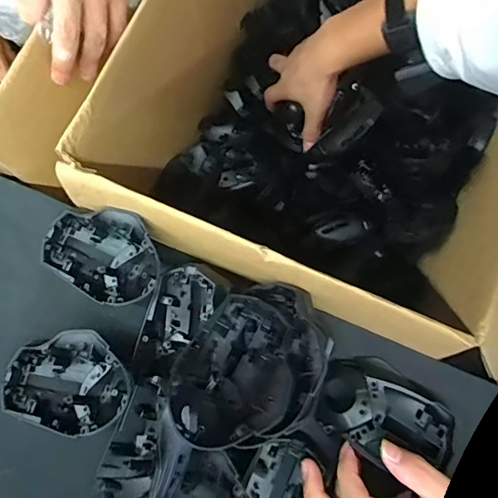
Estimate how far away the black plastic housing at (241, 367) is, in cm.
34.7
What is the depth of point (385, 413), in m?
0.355
